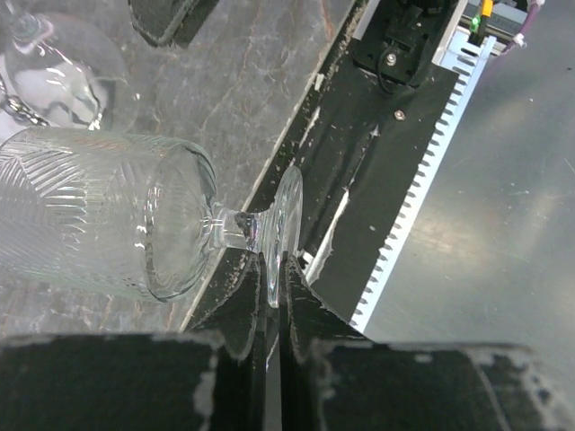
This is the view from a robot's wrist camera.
1. Estimate the camera's range to pixel (x=159, y=27).
12.5 cm.
2. closer to camera: pixel (x=491, y=241) or pixel (x=112, y=153)?
Pixel (x=112, y=153).
3. How far is pixel (x=492, y=74) from me, looking through this camera?
37.5 cm.
4. Calculate the distance from pixel (x=159, y=27) to pixel (x=492, y=74).
35.4 cm.
5. Which object lies further away from the lens, pixel (x=162, y=41) or pixel (x=496, y=194)?
Pixel (x=496, y=194).
6. Is pixel (x=167, y=30) in excess of 23 cm from the lens?
No.
